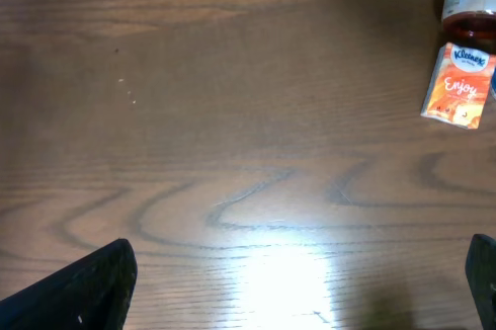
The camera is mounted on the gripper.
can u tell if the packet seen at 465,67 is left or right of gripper right
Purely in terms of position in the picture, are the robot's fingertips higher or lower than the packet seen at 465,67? lower
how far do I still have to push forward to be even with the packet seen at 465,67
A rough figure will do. 24 centimetres
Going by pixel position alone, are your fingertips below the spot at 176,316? no
